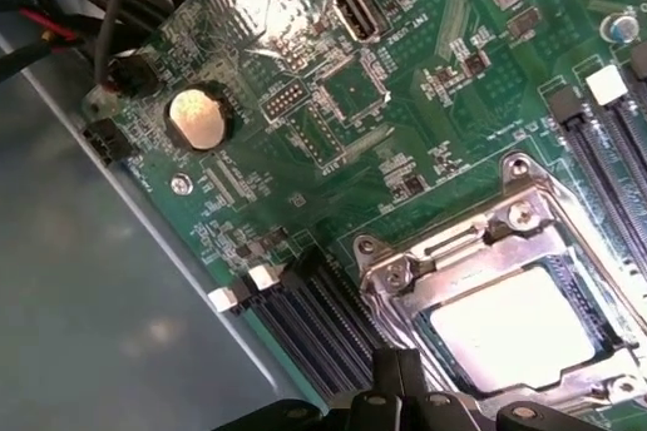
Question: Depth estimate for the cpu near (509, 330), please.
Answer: Looks like 16.0 cm.

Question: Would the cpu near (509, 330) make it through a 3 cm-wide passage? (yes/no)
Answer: No

